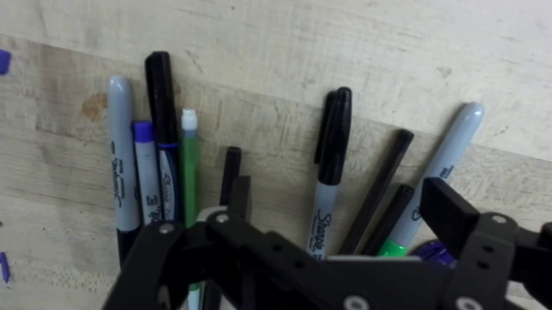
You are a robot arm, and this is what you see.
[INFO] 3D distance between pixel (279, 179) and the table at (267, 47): 7.2 centimetres
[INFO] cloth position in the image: not in frame
